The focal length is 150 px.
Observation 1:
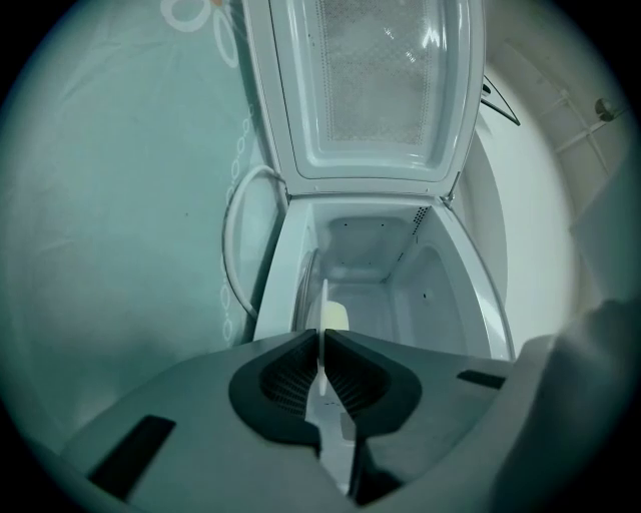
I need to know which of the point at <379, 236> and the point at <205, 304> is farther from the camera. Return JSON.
{"estimate": "point at <379, 236>"}

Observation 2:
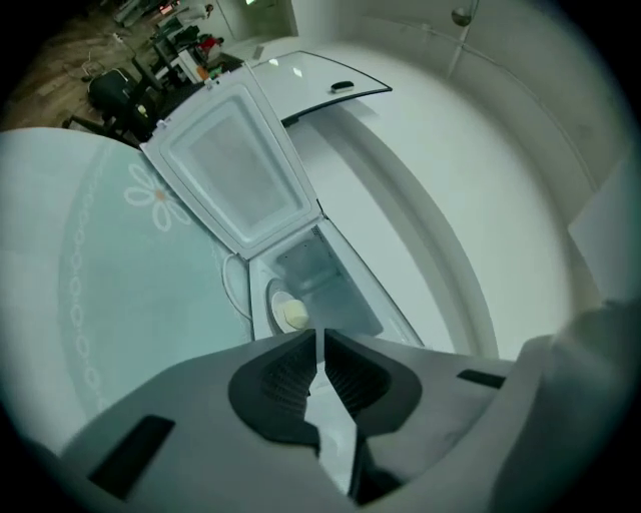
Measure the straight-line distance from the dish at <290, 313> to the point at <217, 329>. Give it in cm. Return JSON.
{"estimate_cm": 15.6}

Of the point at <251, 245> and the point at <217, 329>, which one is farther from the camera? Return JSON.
{"estimate": "point at <251, 245>"}

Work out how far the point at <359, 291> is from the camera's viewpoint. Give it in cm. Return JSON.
{"estimate_cm": 23.9}

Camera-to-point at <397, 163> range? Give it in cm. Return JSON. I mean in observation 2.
{"estimate_cm": 64.5}

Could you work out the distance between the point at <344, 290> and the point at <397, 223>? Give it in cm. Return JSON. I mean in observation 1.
{"estimate_cm": 23.9}

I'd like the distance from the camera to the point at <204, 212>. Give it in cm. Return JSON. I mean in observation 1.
{"estimate_cm": 8.6}

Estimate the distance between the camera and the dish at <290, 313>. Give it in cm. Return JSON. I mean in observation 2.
{"estimate_cm": 32.3}

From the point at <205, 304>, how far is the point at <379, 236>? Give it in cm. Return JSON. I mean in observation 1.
{"estimate_cm": 27.9}

